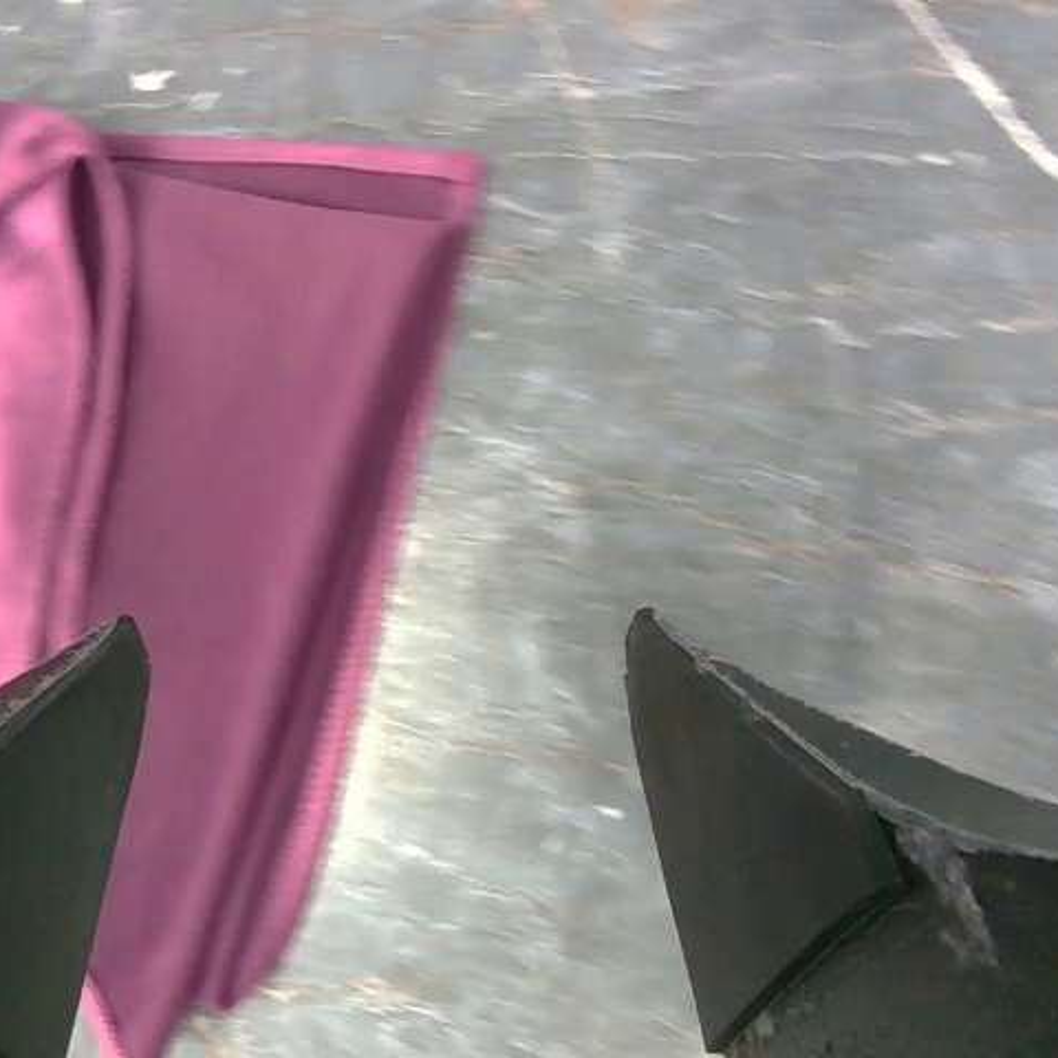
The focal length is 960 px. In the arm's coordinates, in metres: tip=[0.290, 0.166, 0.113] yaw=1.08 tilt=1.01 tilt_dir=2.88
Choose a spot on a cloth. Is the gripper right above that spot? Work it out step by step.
Cloth: at (195, 285)
Spot straight below the gripper: (528, 629)
Offset right in the image ≈ -0.100 m
Offset up in the image ≈ 0.103 m
Image right, in the arm's axes = (cos(yaw), sin(yaw)) = (cos(1.08), sin(1.08)) = (0.471, 0.882)
Image up, in the arm's axes = (-sin(yaw), cos(yaw)) = (-0.882, 0.471)
Move = offset right · image right + offset up · image up = -0.100 · (0.471, 0.882) + 0.103 · (-0.882, 0.471) = (-0.138, -0.040) m
New position = tip + move = (0.290, 0.166) + (-0.138, -0.040) = (0.152, 0.126) m
Distance to move = √((-0.138)² + (-0.040)²) = 0.144 m
Lined up (within 0.02 m)? 0.144 ≥ 0.02, so no
